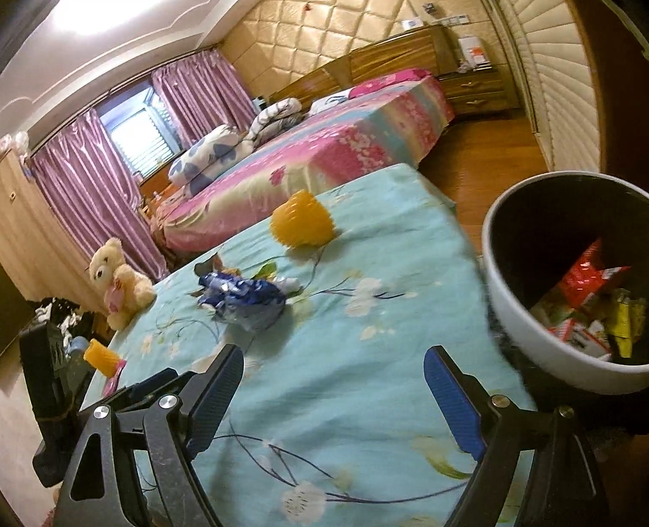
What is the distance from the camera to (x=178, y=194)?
2253 millimetres

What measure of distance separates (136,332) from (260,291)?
0.445m

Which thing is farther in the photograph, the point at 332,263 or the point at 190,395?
the point at 332,263

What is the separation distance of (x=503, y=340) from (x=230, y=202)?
1.030 metres

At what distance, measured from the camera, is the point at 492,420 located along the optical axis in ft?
0.194

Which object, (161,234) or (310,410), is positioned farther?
(161,234)

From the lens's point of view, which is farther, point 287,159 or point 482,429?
point 287,159

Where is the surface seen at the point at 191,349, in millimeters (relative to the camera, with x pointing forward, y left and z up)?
(301, 173, -108)

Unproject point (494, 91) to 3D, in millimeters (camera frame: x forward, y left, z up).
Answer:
(1345, -1229, 1295)

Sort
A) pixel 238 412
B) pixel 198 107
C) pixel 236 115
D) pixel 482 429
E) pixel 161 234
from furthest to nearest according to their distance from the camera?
pixel 236 115, pixel 198 107, pixel 161 234, pixel 238 412, pixel 482 429

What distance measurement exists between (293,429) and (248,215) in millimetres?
875

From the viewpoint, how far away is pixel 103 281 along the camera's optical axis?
0.506 metres

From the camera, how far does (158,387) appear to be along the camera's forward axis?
8.08 inches

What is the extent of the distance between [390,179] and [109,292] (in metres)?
0.697

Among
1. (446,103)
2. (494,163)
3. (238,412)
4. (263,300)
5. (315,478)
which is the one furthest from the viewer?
(446,103)

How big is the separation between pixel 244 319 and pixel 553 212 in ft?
0.996

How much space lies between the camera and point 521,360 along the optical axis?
0.113m

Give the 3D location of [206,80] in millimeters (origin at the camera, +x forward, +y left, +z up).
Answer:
(2348, 1392, 2163)

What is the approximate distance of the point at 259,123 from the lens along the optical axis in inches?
75.42

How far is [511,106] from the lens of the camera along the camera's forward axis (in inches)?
53.58

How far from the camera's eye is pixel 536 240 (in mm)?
183

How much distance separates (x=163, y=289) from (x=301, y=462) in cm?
56.6

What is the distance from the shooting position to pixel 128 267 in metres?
0.548
